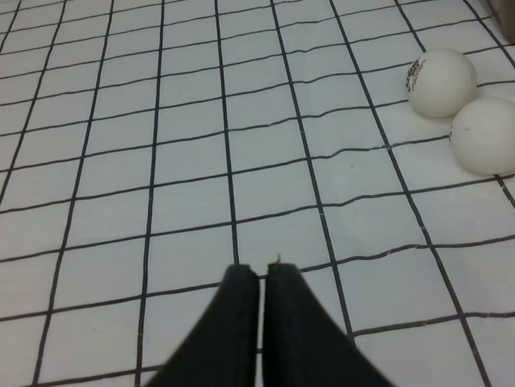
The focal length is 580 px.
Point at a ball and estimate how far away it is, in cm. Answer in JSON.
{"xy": [492, 130], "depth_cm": 31.1}
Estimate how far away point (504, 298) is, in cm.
27.1
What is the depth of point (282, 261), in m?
0.31
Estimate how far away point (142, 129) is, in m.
0.40
